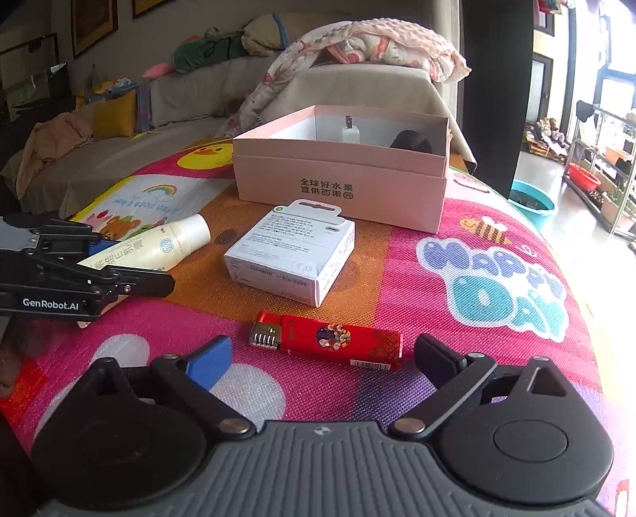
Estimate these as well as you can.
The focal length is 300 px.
At what distance from the camera does point 188,188 appear? Tell me briefly. Answer: 34.1 cm.
Quick one: depth of point 381,348? Answer in a sentence. Answer: The camera is 14.4 cm from point 381,348.
What's the camera depth reading for point 201,312? Answer in a sentence. Answer: Point 201,312 sits about 17.9 cm away.
What's the distance from my viewpoint to point 449,59? Answer in a sentence. Answer: That's 47.2 cm.
Check whether the distance from the camera to point 518,87 is below 40 cm. (Y/N) Answer: N.
